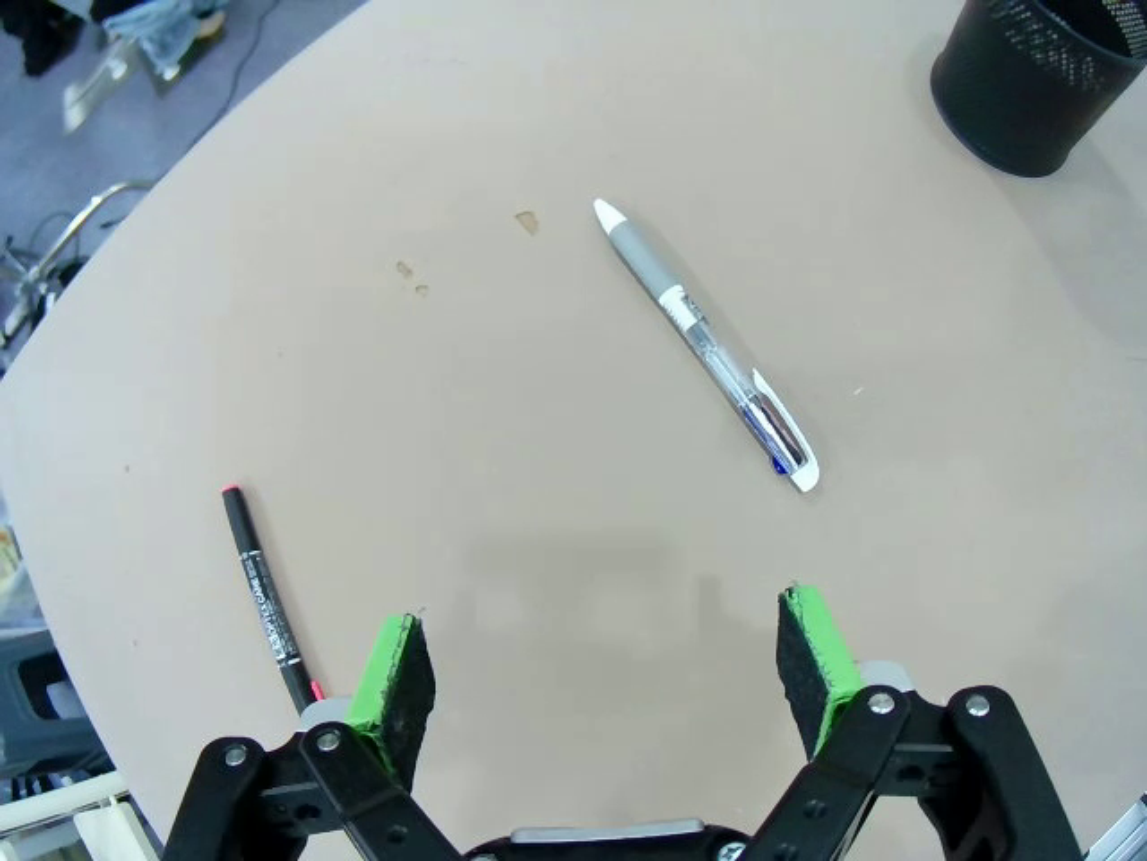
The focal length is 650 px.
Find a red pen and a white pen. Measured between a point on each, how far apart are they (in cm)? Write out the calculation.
Red pen: at (264, 594), depth ≈ 26.1 cm
White pen: at (708, 347), depth ≈ 24.2 cm
Gap across the image ≈ 21.6 cm
Depth gap = 26.1 - 24.2 = 1.9 cm
Total distance = √(gap across the image² + depth gap²) = √(21.6² + 1.9²) = 21.7 cm
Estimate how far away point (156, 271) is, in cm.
30.2
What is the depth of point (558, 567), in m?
0.250
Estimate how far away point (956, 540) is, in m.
0.225
